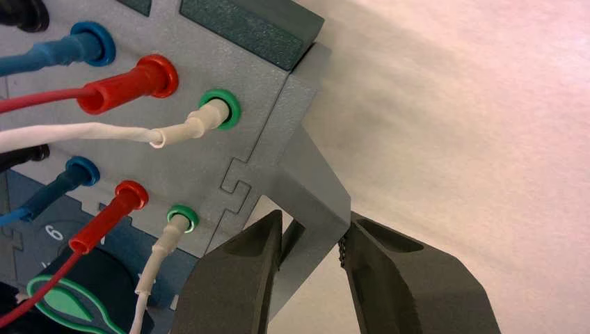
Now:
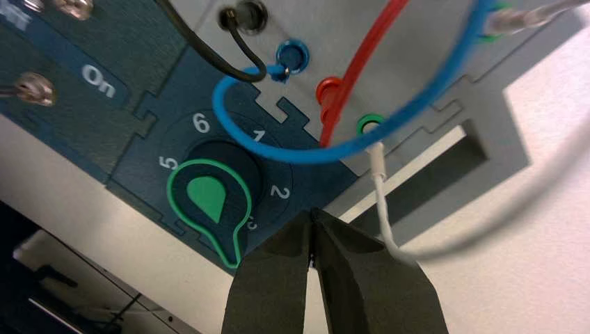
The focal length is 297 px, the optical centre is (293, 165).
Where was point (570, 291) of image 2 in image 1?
[550, 186]
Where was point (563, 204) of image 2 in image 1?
[469, 57]
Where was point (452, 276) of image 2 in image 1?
[383, 205]
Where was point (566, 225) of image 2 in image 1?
[491, 88]
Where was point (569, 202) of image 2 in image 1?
[475, 52]
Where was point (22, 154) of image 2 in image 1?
out of view
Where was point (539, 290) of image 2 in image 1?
[506, 195]
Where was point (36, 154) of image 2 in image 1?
out of view
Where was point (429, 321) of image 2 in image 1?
on the gripper
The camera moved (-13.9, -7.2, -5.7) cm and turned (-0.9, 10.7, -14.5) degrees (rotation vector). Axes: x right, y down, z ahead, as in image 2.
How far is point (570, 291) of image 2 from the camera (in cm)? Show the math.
Match in image 1: (550, 186)
Lens distortion: small
Without the rotation = (550, 186) rotated by (0.9, -10.7, 14.5) degrees = (455, 228)
Disparity in x = 455 - 570 = -115 px
Pixels from centre = 455 - 293 = 162 px
Depth = (focal length · move right - pixels from centre · move ahead) / disparity = (297 · (-13.9) - 162 · (-5.7)) / (-115) = (-4128.3 - (-923.4)) / (-115) = -3204.9 / (-115) = 27.9 cm
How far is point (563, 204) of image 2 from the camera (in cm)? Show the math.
Match in image 1: (469, 57)
Lens distortion: small
Without the rotation = (469, 57) rotated by (0.9, -10.7, 14.5) degrees = (421, 99)
Disparity in x = 421 - 563 = -142 px
Pixels from centre = 421 - 293 = 128 px
Depth = (focal length · move right - pixels from centre · move ahead) / disparity = (297 · (-13.9) - 128 · (-5.7)) / (-142) = (-4128.3 - (-729.6)) / (-142) = -3398.7 / (-142) = 23.9 cm
